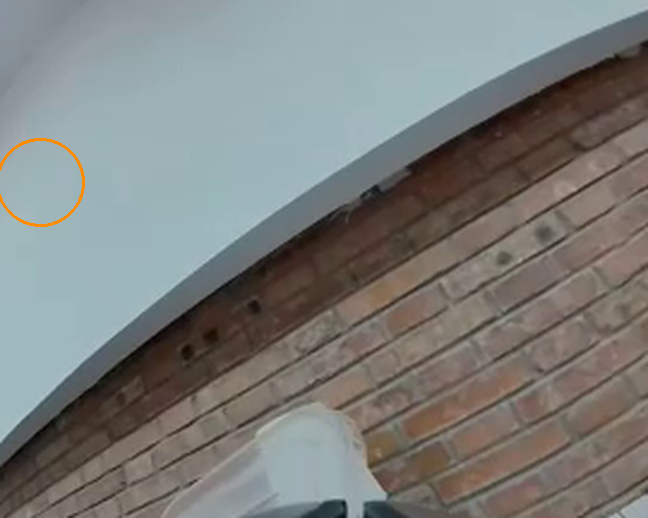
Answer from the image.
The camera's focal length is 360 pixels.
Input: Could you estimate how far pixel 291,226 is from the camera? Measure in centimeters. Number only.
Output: 66.0
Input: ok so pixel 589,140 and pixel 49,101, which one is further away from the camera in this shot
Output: pixel 49,101
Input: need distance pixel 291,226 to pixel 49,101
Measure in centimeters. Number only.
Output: 121.3
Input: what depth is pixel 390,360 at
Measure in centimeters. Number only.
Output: 59.6
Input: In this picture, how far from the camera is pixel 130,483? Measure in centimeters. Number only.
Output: 72.1
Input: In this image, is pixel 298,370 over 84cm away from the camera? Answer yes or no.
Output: no
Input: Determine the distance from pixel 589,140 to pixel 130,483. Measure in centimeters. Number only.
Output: 124.2
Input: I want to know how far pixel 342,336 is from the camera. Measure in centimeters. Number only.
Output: 64.1
